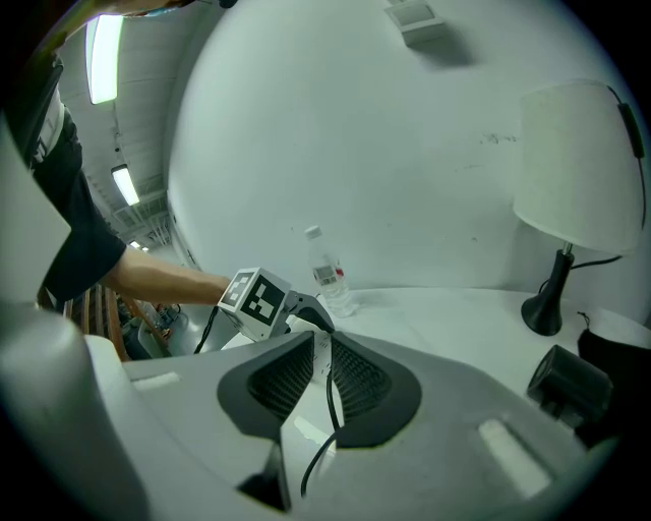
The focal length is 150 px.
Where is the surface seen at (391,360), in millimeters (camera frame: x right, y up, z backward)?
(34, -51, -66)

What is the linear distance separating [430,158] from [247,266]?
98.8cm

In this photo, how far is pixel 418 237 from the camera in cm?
30.8

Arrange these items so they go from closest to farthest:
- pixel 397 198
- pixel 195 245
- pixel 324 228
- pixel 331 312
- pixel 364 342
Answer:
pixel 364 342, pixel 397 198, pixel 331 312, pixel 324 228, pixel 195 245

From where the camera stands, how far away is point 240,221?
70.2 cm

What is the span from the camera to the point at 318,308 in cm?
28.2

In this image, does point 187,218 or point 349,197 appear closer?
point 349,197

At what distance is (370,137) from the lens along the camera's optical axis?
260mm

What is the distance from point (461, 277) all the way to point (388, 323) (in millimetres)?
203

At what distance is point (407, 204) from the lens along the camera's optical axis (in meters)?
0.29

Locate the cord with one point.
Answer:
(331, 404)

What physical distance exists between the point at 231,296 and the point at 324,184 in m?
0.33

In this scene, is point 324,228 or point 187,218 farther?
point 187,218

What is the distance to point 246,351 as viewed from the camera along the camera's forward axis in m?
0.06

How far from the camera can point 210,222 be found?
3.223 ft

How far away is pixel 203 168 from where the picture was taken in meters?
0.70

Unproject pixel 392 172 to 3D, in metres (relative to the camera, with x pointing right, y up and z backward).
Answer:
(0.138, 0.176, -0.275)

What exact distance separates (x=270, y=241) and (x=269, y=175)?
27.3cm
